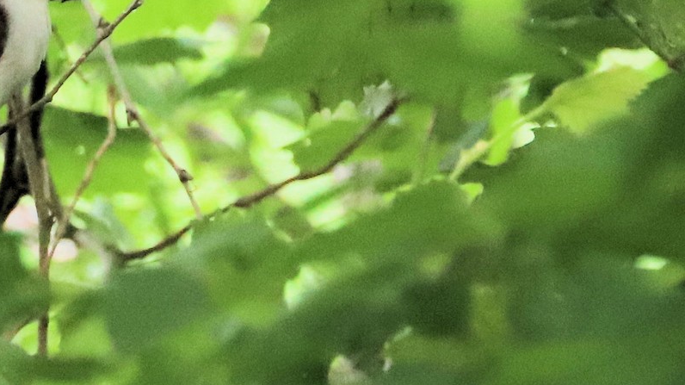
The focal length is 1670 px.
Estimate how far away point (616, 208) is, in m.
0.45
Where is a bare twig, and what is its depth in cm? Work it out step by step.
Location: (274, 187)
Endpoints: (123, 261), (404, 100)
Apparent span = sqrt((404 - 123)**2 + (261 - 100)**2) = 324 px
Physical span ~ 13.6 cm
Distance = focal length * physical span / apparent span = 1670 * 13.6 / 324 = 70.1 cm
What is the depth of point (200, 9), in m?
0.87
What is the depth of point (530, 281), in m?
0.46
